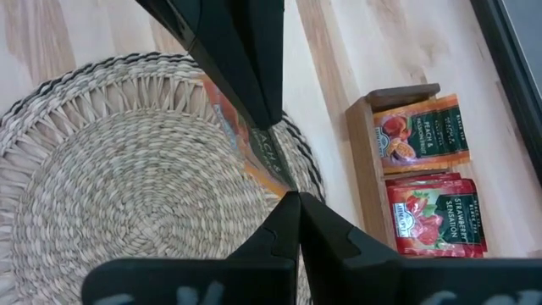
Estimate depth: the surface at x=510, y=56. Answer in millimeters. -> 326 millimetres.
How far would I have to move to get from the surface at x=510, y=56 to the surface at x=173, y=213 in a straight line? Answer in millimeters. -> 425 millimetres.
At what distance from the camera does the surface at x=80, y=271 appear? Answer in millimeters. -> 260 millimetres.
